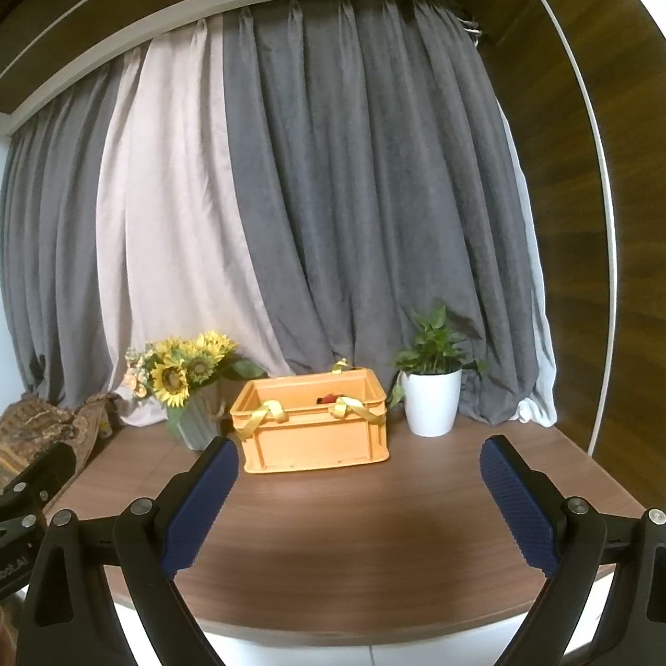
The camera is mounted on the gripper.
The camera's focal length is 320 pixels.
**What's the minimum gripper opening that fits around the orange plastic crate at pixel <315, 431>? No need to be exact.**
About 0.28 m.

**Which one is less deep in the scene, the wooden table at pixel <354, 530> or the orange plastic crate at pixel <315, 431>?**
The wooden table.

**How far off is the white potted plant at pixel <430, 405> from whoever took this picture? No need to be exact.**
About 0.66 m.

